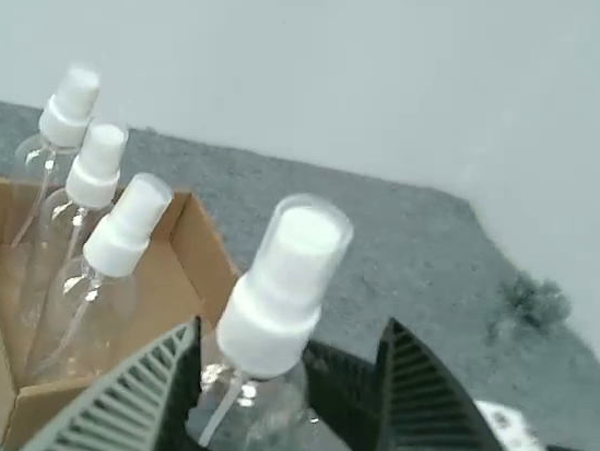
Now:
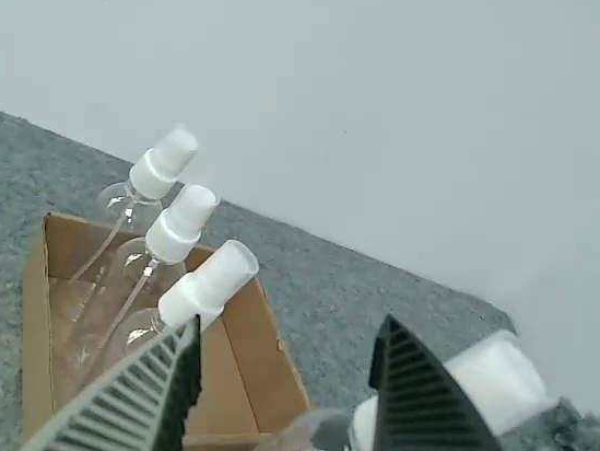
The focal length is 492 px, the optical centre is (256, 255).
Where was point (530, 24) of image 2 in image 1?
out of view
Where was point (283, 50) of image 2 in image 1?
out of view
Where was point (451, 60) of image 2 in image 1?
out of view
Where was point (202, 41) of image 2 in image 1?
out of view
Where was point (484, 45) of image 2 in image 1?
out of view
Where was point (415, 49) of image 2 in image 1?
out of view
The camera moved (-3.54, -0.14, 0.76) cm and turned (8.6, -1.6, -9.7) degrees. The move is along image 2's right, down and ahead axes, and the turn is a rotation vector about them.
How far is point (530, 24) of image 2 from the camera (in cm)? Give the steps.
Match in image 1: out of view, so can't triangulate
Depth ≈ 50.4 cm
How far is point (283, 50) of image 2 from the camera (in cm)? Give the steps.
Match in image 1: out of view, so can't triangulate
Depth ≈ 49.9 cm
